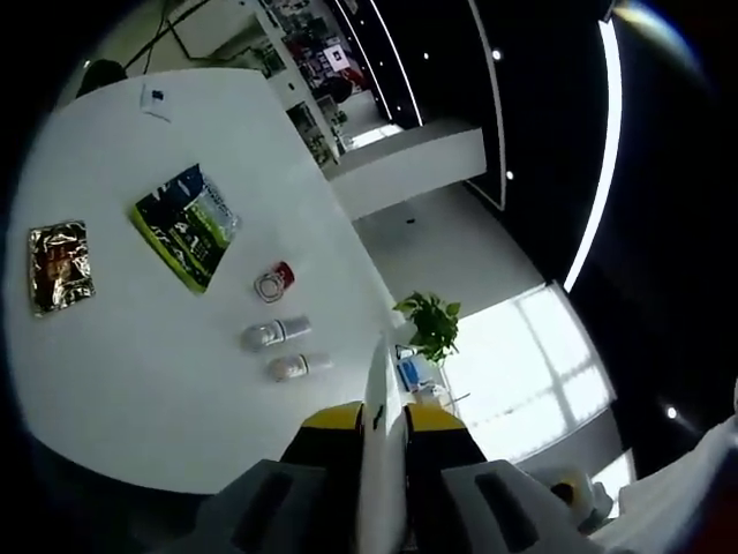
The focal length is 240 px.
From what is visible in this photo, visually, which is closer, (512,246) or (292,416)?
(292,416)

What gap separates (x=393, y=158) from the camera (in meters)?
2.485

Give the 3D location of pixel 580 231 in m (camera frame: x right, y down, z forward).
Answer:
(2.177, -0.655, 1.916)

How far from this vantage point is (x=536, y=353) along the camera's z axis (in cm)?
218.3

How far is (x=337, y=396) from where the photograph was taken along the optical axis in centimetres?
38.4

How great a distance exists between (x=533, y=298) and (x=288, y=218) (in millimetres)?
2877

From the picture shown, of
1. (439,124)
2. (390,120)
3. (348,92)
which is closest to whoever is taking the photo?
(439,124)

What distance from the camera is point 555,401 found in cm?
185.3

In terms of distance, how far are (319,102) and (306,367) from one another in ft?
13.367

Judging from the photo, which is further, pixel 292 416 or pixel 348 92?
pixel 348 92

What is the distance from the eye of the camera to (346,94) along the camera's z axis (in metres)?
3.097

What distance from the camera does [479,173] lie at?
9.094 feet

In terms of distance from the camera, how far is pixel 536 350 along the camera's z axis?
2.203m

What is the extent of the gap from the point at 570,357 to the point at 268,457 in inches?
114.66

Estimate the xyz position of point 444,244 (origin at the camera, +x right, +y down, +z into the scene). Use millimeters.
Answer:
(875, -645, 3178)

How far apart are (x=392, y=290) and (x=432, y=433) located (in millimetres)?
2992

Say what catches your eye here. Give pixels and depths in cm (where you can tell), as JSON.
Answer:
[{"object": "green packet", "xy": [185, 226], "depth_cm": 18.2}, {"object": "foil sachet", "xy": [60, 266]}, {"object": "white table", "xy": [138, 381]}]

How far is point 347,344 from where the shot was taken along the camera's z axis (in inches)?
21.30
